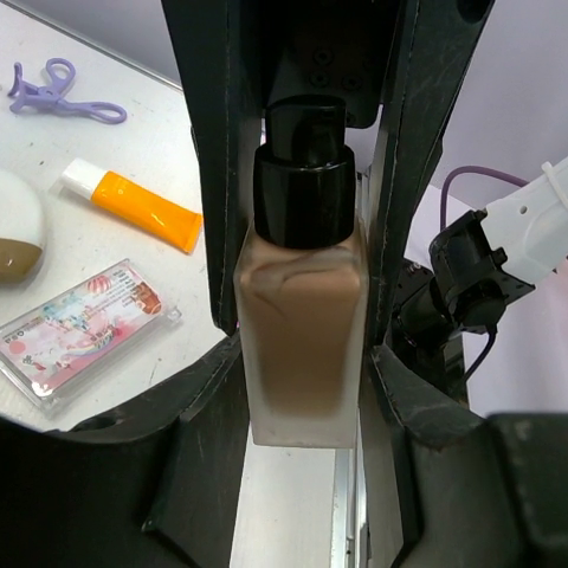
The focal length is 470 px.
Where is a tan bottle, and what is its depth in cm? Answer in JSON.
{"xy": [301, 278], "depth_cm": 10.3}
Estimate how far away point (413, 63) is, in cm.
9.9
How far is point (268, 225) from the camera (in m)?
0.105
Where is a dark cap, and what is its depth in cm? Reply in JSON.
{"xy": [303, 180], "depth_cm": 9.6}
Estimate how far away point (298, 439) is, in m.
0.135
